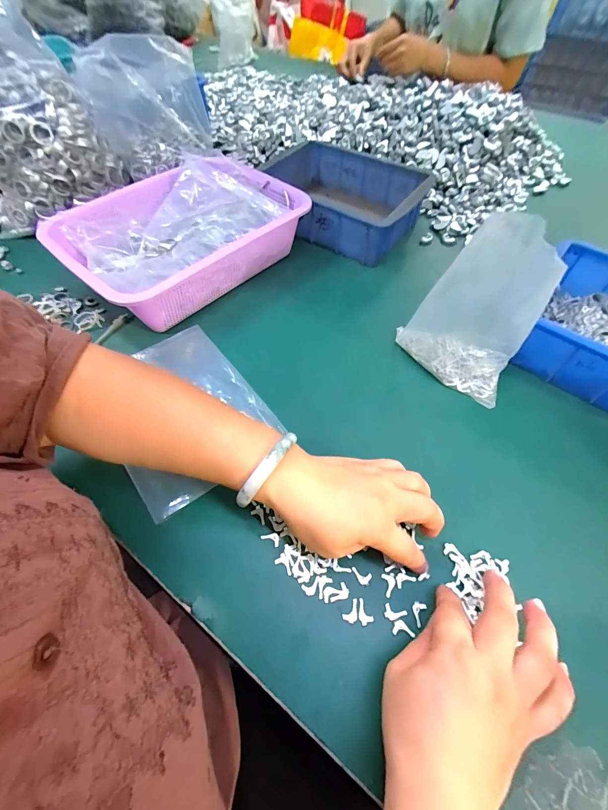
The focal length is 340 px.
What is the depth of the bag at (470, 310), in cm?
33.7
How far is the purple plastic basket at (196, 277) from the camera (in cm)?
46.8
